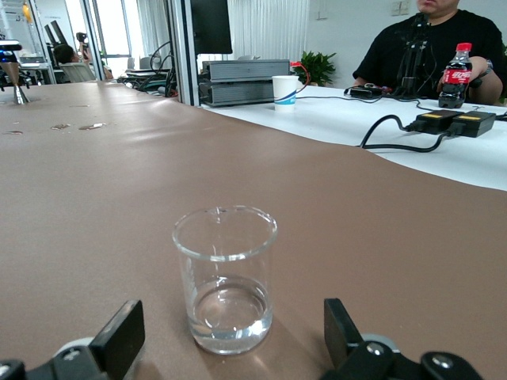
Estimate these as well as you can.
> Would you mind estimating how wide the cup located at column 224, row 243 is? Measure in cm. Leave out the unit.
4.9
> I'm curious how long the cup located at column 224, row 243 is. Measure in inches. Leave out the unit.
3.2
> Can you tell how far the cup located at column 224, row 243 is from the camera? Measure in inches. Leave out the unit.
7.3
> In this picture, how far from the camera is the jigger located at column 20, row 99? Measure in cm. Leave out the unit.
92.0
